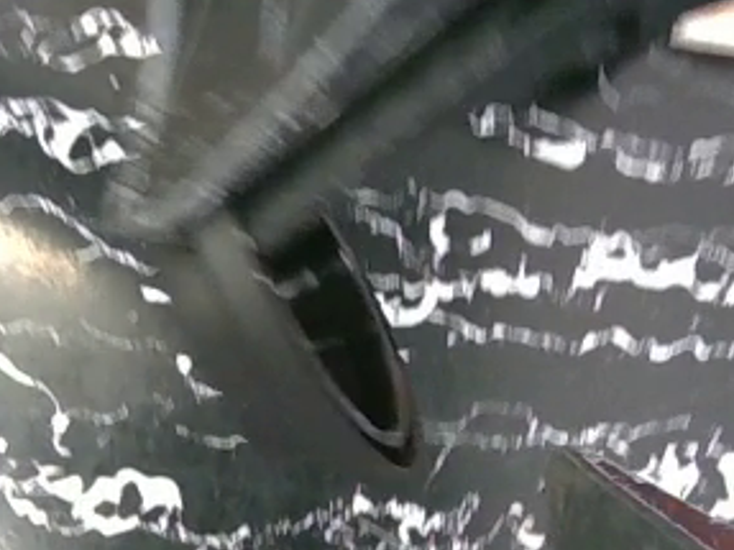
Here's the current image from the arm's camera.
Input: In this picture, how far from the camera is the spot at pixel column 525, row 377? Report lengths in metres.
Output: Approximately 0.466 m.
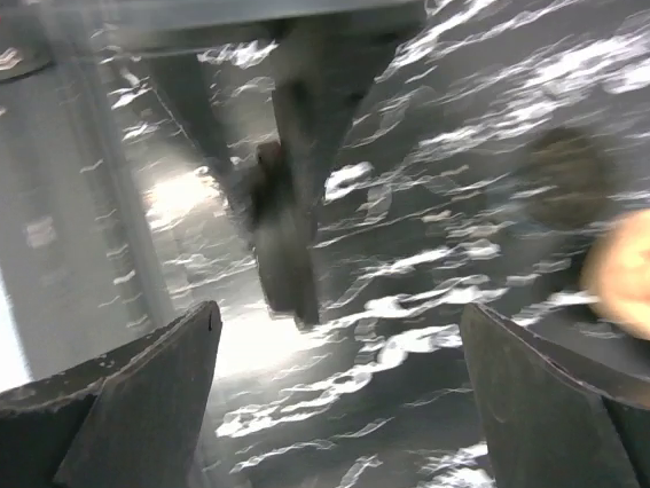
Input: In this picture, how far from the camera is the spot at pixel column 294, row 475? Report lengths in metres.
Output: Approximately 0.415 m.
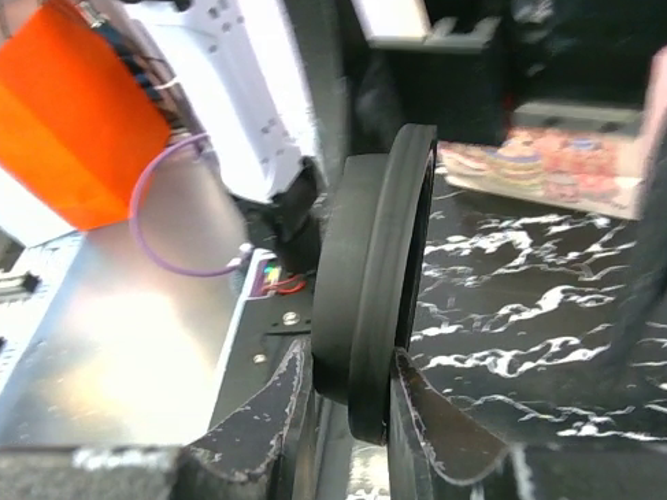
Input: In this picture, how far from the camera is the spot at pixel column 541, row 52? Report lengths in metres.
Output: Approximately 0.167 m.
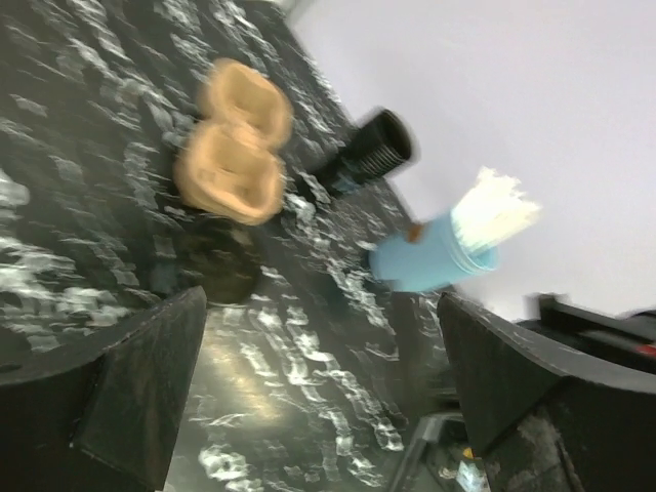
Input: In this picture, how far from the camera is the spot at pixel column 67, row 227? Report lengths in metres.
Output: Approximately 0.367 m.
